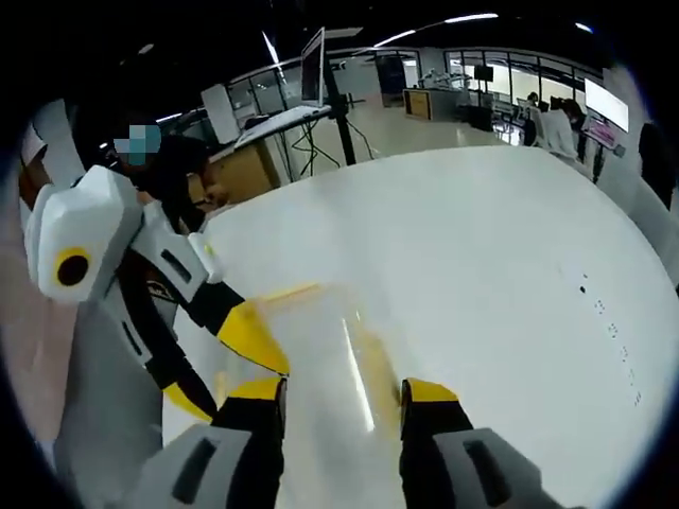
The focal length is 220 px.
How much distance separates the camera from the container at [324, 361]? Roughly 20.1 cm.
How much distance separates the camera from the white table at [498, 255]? Roughly 24.0 cm.
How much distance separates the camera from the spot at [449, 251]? Roughly 26.1 cm.
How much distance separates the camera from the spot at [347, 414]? Roughly 16.4 cm.
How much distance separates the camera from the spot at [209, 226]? Roughly 44.6 cm.
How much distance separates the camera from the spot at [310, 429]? Roughly 15.8 cm.
